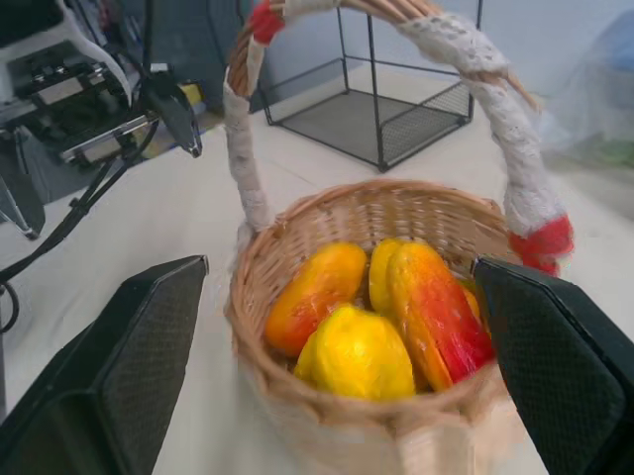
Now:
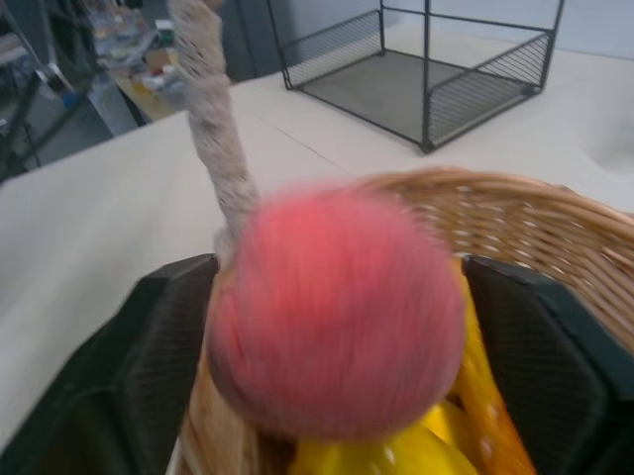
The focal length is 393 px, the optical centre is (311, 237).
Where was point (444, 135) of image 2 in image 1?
[395, 157]
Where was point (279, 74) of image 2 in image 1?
[262, 112]
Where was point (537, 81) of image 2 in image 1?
[466, 113]
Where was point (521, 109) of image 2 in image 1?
[453, 135]
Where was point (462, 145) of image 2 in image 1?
[409, 165]
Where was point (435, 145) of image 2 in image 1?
[389, 166]
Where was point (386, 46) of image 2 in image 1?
[350, 86]
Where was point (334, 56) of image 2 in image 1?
[307, 96]
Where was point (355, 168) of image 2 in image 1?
[328, 186]
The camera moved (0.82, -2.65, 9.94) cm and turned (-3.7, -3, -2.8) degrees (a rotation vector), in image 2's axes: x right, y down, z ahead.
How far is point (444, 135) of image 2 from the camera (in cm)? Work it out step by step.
In image 1: (395, 157)
Lens distortion: small
With the camera's turn undone = (395, 157) rotated by (3.7, 3, 2.8) degrees = (423, 134)
Shift in x = 423 - 444 = -21 px
Pixels from centre = 423 - 311 = 112 px
Depth = (focal length * move right - pixels from centre * move ahead) / shift = (393 * 0.82 - 112 * 9.94) / (-21) = (322.26 - 1113.28) / (-21) = -791.02 / (-21) = 37.7 cm
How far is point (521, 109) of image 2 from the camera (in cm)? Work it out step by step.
In image 1: (453, 135)
Lens distortion: small
With the camera's turn undone = (453, 135) rotated by (3.7, 3, 2.8) degrees = (485, 113)
Shift in x = 485 - 521 = -36 px
Pixels from centre = 485 - 311 = 174 px
Depth = (focal length * move right - pixels from centre * move ahead) / shift = (393 * 0.82 - 174 * 9.94) / (-36) = (322.26 - 1729.56) / (-36) = -1407.3 / (-36) = 39.1 cm
